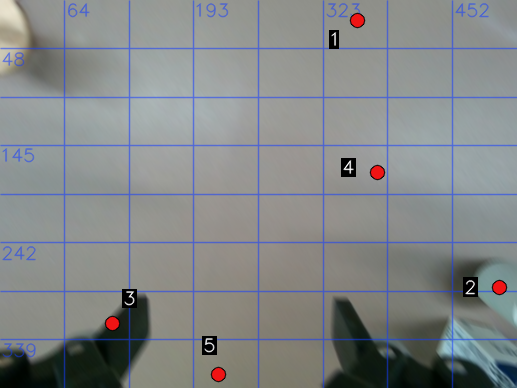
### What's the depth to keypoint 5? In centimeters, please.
56.8

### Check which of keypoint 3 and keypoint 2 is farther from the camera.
keypoint 2

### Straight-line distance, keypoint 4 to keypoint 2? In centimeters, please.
23.6

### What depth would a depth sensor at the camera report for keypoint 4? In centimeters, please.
48.7

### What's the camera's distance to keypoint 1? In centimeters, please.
45.5

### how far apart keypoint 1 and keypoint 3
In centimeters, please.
49.6

